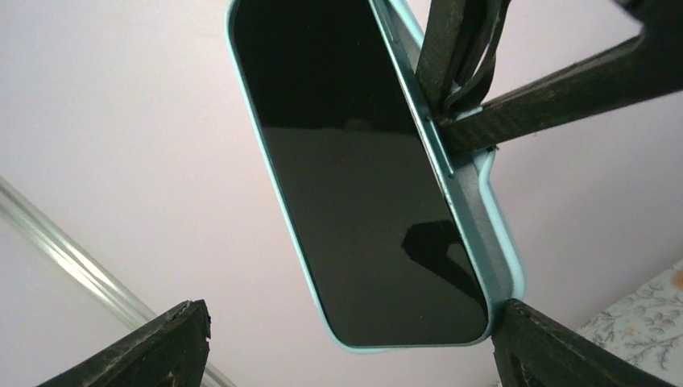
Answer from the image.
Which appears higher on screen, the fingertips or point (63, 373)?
The fingertips.
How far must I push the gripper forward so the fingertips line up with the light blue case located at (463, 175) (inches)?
0.8 in.
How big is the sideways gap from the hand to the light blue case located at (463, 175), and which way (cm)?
3.2 cm to the right.
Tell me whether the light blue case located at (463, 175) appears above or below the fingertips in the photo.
Above.
